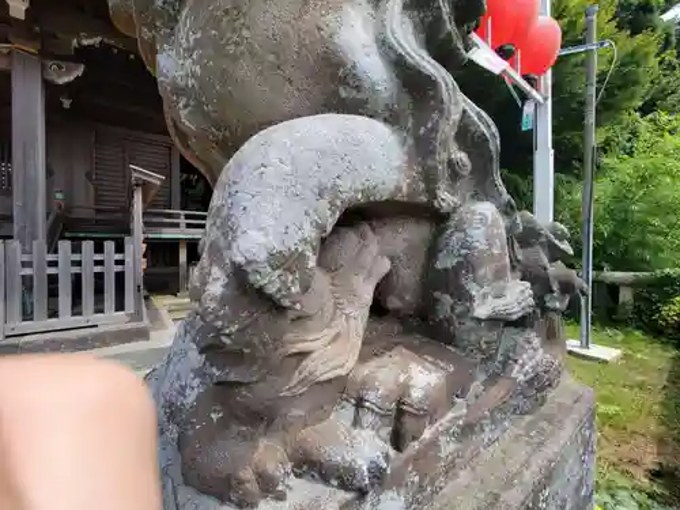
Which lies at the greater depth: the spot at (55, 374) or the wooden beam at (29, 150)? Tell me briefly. The wooden beam at (29, 150).
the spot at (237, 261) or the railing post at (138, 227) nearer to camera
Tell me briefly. The spot at (237, 261) is nearer the lens.
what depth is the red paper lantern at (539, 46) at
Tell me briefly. That's 4.23m.
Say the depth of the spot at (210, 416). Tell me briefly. The spot at (210, 416) sits about 1.74m away.
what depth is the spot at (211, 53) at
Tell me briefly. Its depth is about 1.87m.
